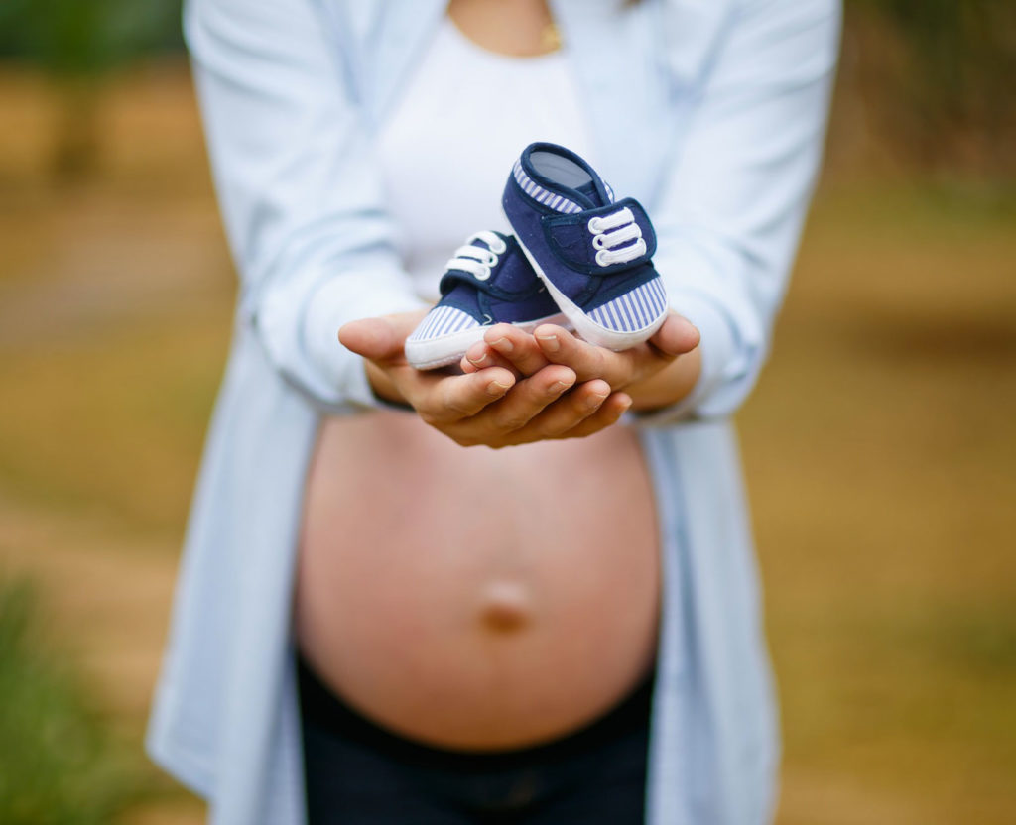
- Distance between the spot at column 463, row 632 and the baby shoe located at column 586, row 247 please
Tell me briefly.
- It's about 23.7 centimetres.
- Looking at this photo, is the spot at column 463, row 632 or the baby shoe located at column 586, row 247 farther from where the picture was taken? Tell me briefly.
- The spot at column 463, row 632 is deeper.
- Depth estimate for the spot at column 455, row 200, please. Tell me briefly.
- Looks like 96.7 centimetres.
